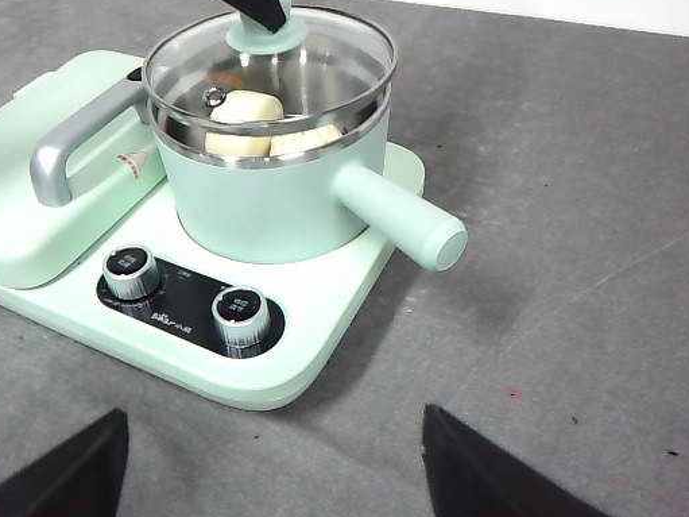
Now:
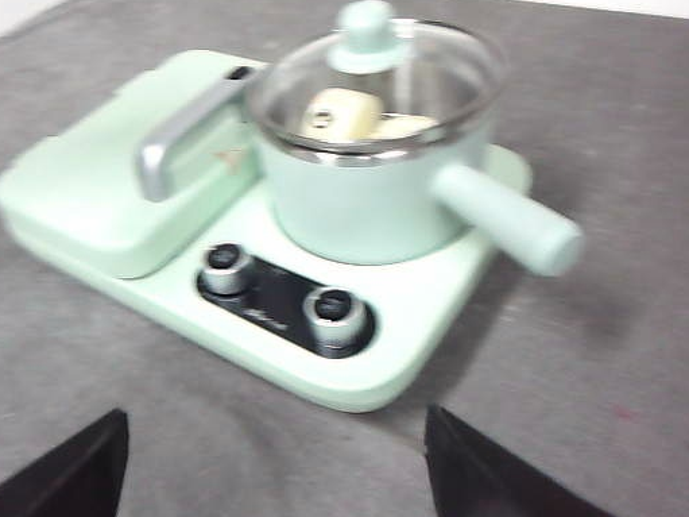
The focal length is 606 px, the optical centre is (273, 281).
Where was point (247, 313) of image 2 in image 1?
[151, 318]
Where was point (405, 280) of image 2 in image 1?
[308, 277]
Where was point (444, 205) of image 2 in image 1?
[343, 205]
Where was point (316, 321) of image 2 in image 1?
[222, 322]
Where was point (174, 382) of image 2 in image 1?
[80, 393]
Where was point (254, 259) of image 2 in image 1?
[159, 263]
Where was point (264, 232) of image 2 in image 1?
[170, 235]
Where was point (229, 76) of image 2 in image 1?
[133, 77]
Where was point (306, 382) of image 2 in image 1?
[212, 384]
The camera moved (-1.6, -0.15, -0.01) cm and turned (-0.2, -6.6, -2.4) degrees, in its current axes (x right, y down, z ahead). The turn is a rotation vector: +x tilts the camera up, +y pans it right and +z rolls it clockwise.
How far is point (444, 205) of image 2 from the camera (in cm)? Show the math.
In image 1: (343, 205)
Lens distortion: small
Corrected for the turn = (343, 205) rotated by (0.2, 6.6, 2.4) degrees = (418, 206)
Disparity in x = 418 - 444 = -26 px
Pixels from centre = 418 - 273 = 145 px
Depth = (focal length * move right - pixels from centre * move ahead) / disparity = (606 * (-1.6) - 145 * (-0.01)) / (-26) = (-969.6 - (-1.45)) / (-26) = -968.15 / (-26) = 37.2 cm
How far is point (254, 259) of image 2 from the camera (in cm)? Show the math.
In image 1: (159, 263)
Lens distortion: small
Corrected for the turn = (159, 263) rotated by (0.2, 6.6, 2.4) degrees = (231, 258)
Disparity in x = 231 - 254 = -23 px
Pixels from centre = 231 - 273 = -42 px
Depth = (focal length * move right - pixels from centre * move ahead) / disparity = (606 * (-1.6) - (-42) * (-0.01)) / (-23) = (-969.6 - 0.42) / (-23) = -970.02 / (-23) = 42.2 cm
